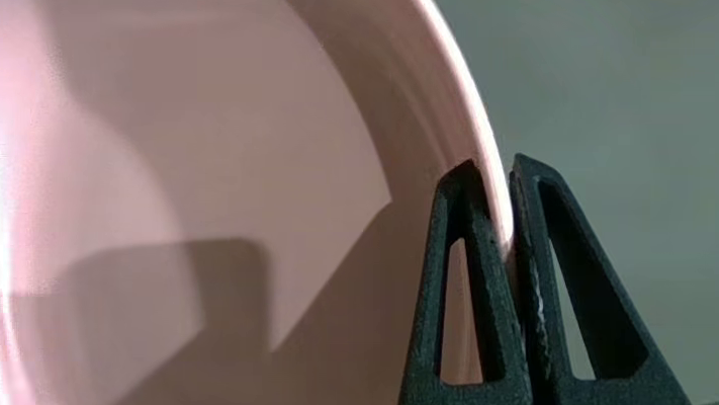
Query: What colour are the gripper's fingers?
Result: Black
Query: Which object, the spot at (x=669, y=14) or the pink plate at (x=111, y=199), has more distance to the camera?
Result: Of the spot at (x=669, y=14) and the pink plate at (x=111, y=199), the more remote from the camera is the spot at (x=669, y=14).
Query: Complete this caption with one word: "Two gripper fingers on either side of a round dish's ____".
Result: Rim
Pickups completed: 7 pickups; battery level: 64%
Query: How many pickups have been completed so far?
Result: 7 pickups
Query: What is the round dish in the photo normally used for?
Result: It is normally used for holding or serving food.
